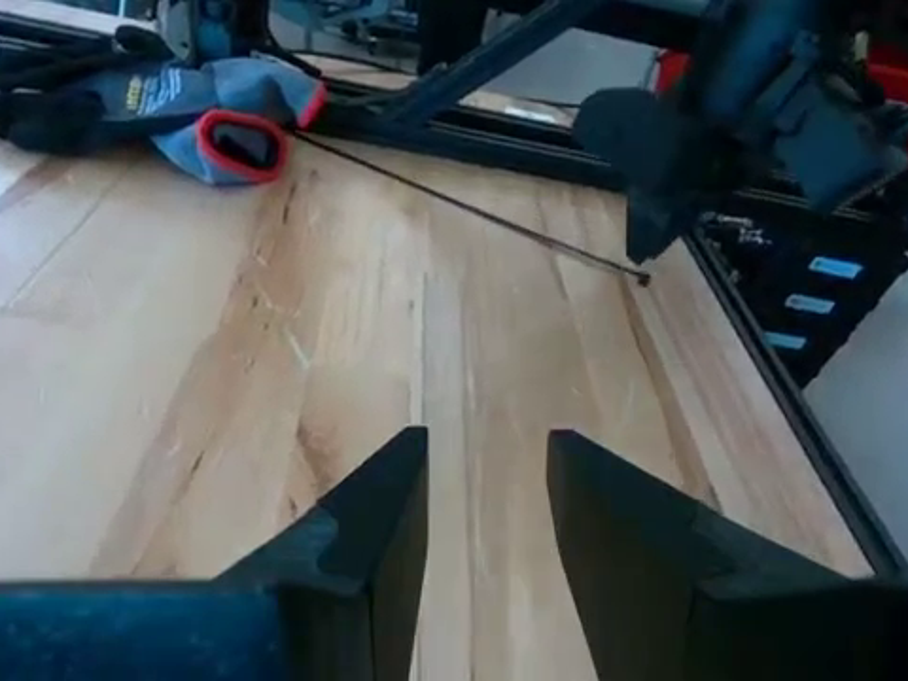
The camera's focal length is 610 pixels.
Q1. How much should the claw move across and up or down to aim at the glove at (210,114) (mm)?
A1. It needs 143 millimetres to the left and 61 millimetres up.

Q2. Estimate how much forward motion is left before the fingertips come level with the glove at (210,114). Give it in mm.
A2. 287 millimetres ahead.

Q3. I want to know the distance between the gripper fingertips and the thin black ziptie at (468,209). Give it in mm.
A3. Roughly 350 millimetres.

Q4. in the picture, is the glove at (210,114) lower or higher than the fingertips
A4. The glove at (210,114) is higher in the picture.

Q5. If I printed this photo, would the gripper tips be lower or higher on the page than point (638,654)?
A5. The gripper tips are higher in the photo.

